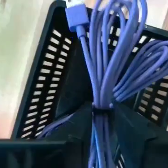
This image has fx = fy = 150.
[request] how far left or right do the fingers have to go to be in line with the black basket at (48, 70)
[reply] 4.8 cm left to line up with the black basket at (48, 70).
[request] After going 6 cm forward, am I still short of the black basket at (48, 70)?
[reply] No.
